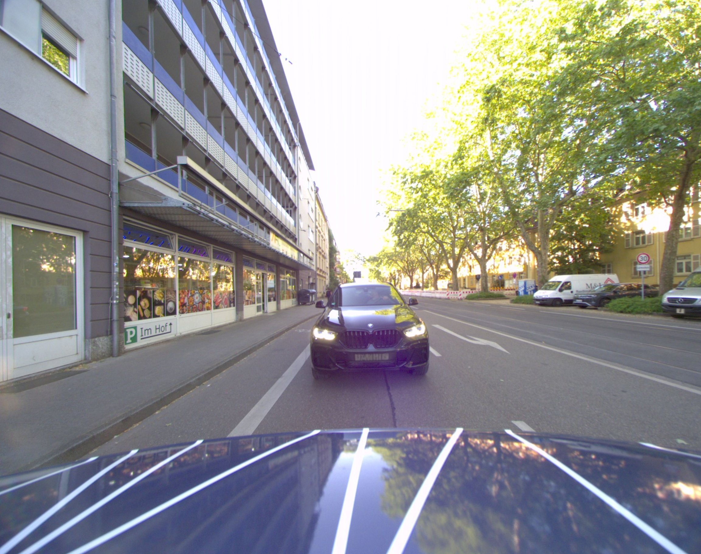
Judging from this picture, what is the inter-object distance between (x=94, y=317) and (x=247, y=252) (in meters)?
7.12

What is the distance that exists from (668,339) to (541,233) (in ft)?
61.3

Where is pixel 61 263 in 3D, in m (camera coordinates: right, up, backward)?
(-5.07, 0.23, -5.24)

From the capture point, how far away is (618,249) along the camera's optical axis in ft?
90.8

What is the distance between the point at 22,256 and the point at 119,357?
2510 millimetres

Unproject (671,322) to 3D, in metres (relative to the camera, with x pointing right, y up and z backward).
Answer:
(14.33, -2.00, -11.35)

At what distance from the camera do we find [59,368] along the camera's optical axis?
16.4 feet

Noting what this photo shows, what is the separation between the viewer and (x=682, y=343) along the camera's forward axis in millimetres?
6802

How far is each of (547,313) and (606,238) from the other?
19.1 metres

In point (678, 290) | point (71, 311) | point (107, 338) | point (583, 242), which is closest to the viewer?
point (71, 311)

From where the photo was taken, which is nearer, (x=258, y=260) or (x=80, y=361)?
(x=80, y=361)

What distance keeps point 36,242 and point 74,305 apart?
120 cm

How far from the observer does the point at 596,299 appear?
52.9 feet

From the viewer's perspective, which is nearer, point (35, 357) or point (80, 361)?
point (35, 357)

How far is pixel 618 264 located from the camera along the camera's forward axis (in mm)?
27678

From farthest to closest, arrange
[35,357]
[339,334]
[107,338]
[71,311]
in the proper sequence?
[107,338], [71,311], [35,357], [339,334]

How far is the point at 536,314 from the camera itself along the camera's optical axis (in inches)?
584

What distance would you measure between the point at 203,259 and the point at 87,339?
6.34 m

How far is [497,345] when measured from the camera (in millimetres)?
7306

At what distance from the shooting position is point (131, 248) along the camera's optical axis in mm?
6730

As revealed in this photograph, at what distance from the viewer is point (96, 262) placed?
5.68 metres

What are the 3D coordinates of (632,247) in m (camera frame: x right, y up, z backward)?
(28.41, 2.96, -26.26)

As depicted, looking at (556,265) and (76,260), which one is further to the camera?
(556,265)
